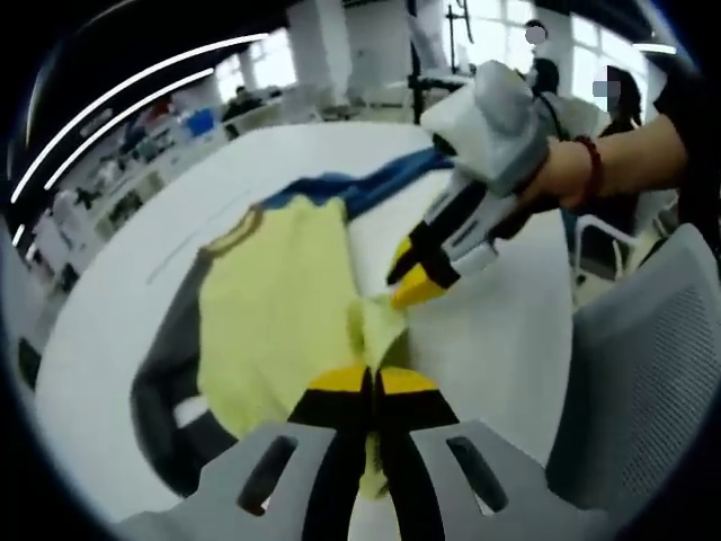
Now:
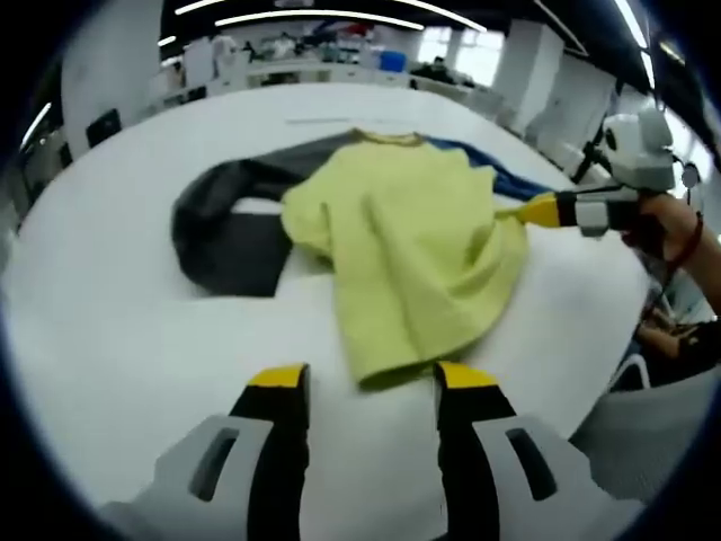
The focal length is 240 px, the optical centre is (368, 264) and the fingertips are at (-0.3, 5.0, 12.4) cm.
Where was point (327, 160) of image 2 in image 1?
[200, 312]
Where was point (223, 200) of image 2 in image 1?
[165, 424]
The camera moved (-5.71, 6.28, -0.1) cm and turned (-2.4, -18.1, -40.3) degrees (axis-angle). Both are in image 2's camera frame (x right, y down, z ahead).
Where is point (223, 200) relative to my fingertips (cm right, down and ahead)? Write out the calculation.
Same point in image 1: (165, 424)
Lens distortion: too large to triangulate
Estimated depth ≈ 19.4 cm
Right of the camera ≈ -14.0 cm
Down from the camera ≈ -6.2 cm
From the fingertips = (right, down, depth) − fingertips = (-14.0, -6.2, 19.4) − (-0.3, 5.0, 12.4) = (-13.7, -11.2, 7.0) cm
Is that point where the fingertips would close? no
